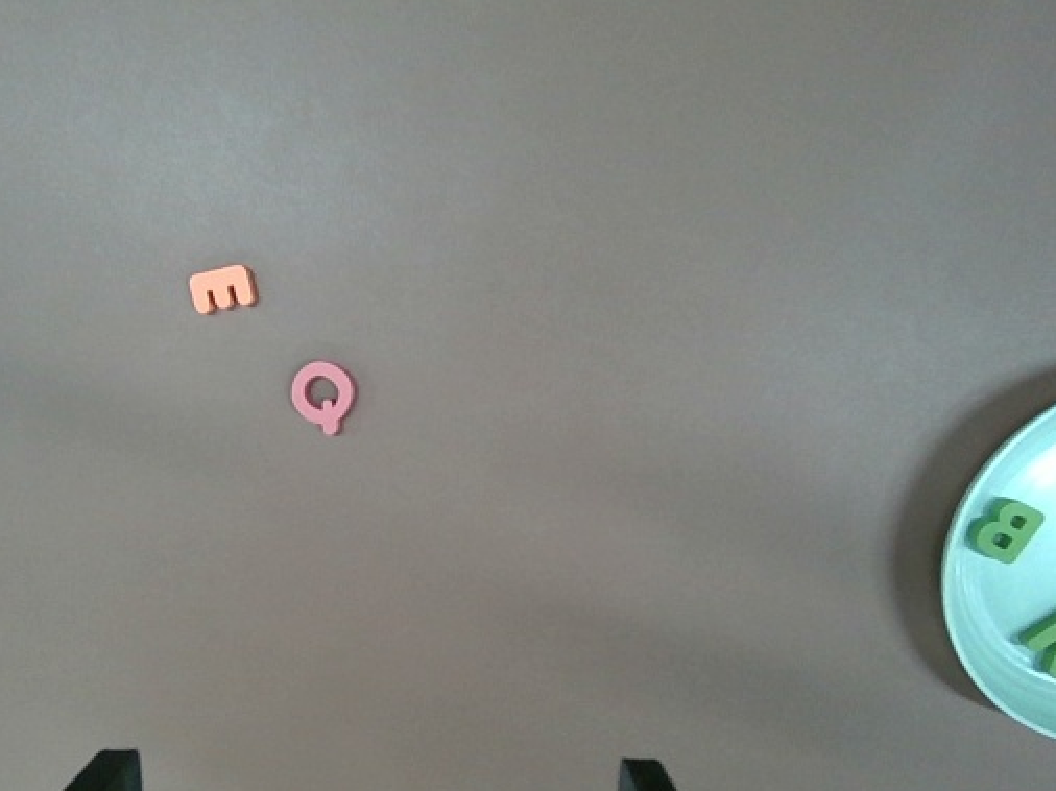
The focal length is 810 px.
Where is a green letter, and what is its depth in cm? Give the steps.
Position in the image: (1013, 522)
Edges: (985, 554), (1021, 503)
Apparent size = √((1021 − 985)² + (554 − 503)²) = 62 px
Actual size ≈ 3.1 cm
Distance = focal length × actual size / apparent size = 810 × 3.1 / 62 = 40.5 cm
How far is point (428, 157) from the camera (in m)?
0.405
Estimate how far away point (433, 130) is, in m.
0.402
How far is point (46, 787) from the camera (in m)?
0.506
